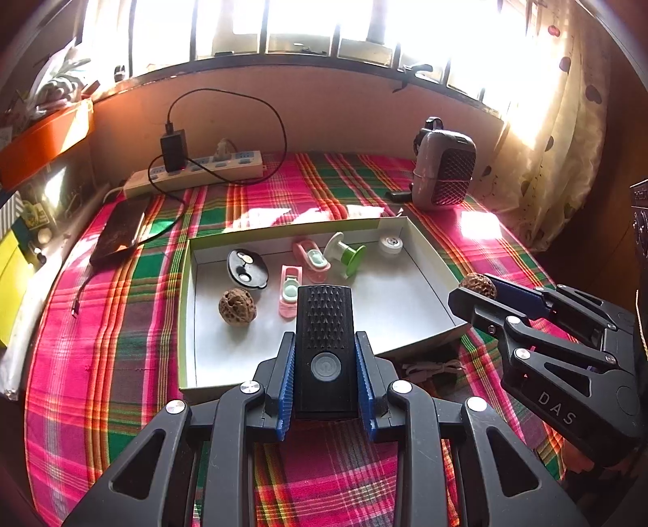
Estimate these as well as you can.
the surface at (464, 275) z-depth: 10.9 inches.
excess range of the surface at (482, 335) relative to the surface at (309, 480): 3.6 inches.
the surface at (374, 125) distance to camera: 18.8 inches.
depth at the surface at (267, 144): 18.2 inches.
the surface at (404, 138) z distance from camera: 20.2 inches.
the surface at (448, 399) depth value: 6.7 inches.
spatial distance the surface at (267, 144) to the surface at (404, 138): 12.7 inches.
